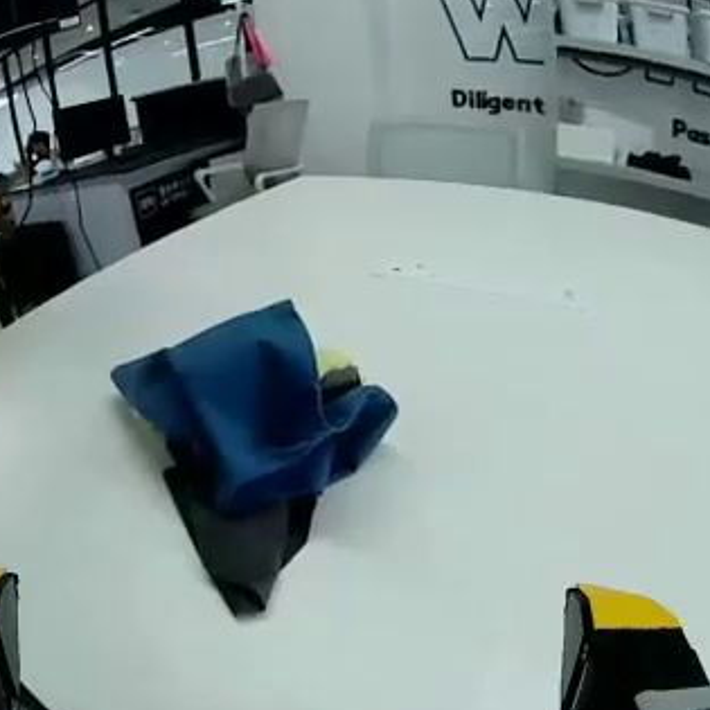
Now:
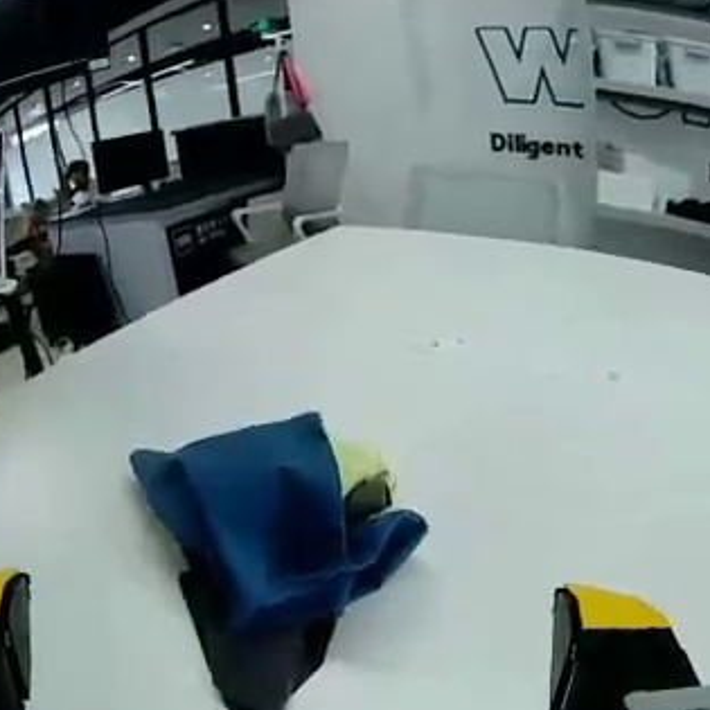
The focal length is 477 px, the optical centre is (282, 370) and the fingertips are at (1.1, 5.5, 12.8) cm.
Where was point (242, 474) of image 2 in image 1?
[225, 355]
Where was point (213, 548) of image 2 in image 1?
[199, 432]
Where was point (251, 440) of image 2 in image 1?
[230, 329]
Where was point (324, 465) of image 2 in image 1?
[299, 341]
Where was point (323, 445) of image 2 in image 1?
[297, 323]
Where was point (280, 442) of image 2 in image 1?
[258, 326]
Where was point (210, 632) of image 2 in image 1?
[197, 515]
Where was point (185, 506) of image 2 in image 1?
[172, 396]
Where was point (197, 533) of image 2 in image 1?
[184, 420]
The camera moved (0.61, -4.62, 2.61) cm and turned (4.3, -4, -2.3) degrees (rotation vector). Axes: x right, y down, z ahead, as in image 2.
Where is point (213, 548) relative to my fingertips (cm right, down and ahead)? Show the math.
In image 1: (199, 432)
Lens distortion: too large to triangulate
Estimated depth ≈ 24.7 cm
Right of the camera ≈ -3.8 cm
Down from the camera ≈ 9.8 cm
Offset = (right, down, depth) − fingertips = (-3.8, 9.8, 24.7) − (1.1, 5.5, 12.8) = (-4.9, 4.3, 11.9) cm
Would closing now pinch that exact spot? no
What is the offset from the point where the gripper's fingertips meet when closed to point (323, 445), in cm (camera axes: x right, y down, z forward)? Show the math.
In image 1: (297, 323)
Lens distortion: small
Without the rotation = (297, 323) rotated by (-4.3, 4, 2.3) degrees = (331, 360)
Parallax in y = 360 − 445 = -85 px
Pixels from centre = 360 − 370 = -10 px
Depth = (focal length × move down − pixels from centre × move ahead) / parallax = (477 × (-4.62) − (-10) × 2.61) / (-85) = (-2203.74 − (-26.1)) / (-85) = -2177.64 / (-85) = 25.6 cm
Right of the camera = (x − centre x) × depth / focal length = (323 − 282) × 25.6 / 477 = 2.2 cm
Down from the camera = (y − centre y) × depth / focal length = (445 − 370) × 25.6 / 477 = 4.0 cm
Offset = (right, down, depth) − fingertips = (2.2, 4.0, 25.6) − (1.1, 5.5, 12.8) = (1.1, -1.5, 12.8) cm
Would closing now pinch that exact spot? no
